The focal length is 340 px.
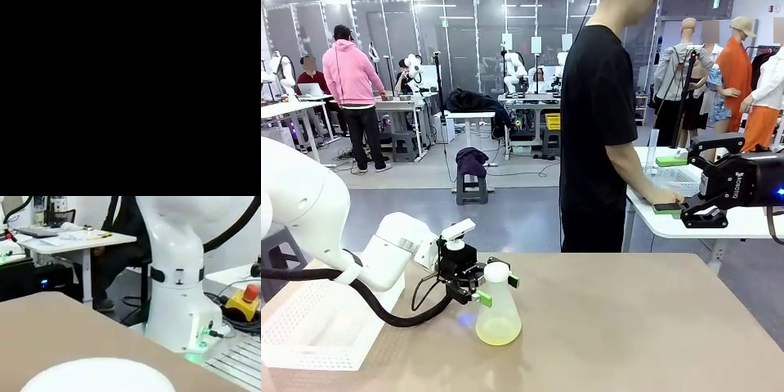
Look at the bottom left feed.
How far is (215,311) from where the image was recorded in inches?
30.37

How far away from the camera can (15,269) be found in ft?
5.478

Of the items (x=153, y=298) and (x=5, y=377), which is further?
(x=153, y=298)

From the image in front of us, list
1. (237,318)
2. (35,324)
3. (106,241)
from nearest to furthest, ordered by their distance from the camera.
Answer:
(35,324), (237,318), (106,241)

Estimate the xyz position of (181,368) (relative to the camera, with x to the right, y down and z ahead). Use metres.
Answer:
(0.067, 0.098, 0.435)

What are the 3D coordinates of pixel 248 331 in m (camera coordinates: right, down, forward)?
(0.305, 0.095, 0.835)

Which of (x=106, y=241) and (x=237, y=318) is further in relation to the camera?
(x=106, y=241)

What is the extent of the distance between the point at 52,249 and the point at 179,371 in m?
1.349

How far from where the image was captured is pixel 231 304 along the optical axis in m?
0.869

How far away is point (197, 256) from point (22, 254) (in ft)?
3.876

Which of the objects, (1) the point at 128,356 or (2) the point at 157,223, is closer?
(1) the point at 128,356

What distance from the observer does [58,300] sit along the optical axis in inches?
26.86

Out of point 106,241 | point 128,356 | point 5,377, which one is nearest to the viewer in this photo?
point 5,377

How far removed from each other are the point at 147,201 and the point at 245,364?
404 millimetres

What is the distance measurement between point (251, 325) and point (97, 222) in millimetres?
3634

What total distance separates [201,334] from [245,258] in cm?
219.9

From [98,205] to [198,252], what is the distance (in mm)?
3671

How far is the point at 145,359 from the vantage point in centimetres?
46.1

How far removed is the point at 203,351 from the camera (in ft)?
2.338

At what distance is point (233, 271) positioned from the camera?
1.174m

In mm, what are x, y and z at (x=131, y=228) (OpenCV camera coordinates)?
(6, -442, 2273)

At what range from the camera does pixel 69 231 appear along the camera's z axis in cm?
217.6

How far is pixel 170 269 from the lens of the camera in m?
0.678
